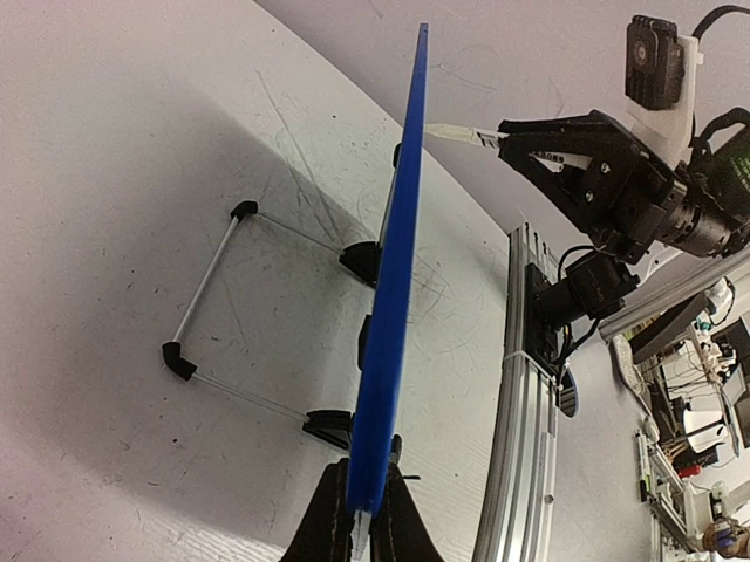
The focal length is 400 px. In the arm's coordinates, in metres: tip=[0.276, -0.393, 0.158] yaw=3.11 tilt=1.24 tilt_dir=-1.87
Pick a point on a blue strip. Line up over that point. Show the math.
Blue strip: pixel (387, 340)
Going straight down, the gripper lands at: (199, 505)
Gap right in the image ≈ -0.027 m (as if seen from straight overhead; perspective puts the point's pixel right of the landing spot)
Gap up in the image ≈ 0.012 m
Image right, in the arm's axes = (cos(yaw), sin(yaw)) = (cos(3.11), sin(3.11)) = (-1.000, 0.032)
Image up, in the arm's axes = (-sin(yaw), cos(yaw)) = (-0.032, -1.000)
Move = gap right * image right + gap up * image up = -0.027 * (-1.000, 0.032) + 0.012 * (-0.032, -1.000) = (0.027, -0.013) m
New position = tip + move = (0.276, -0.393) + (0.027, -0.013) = (0.303, -0.406) m
Distance to move = sqrt(0.027^2 + (-0.013)^2) = 0.030 m
Lined up before the move (within 0.02 m)? 0.030 >= 0.02, so no
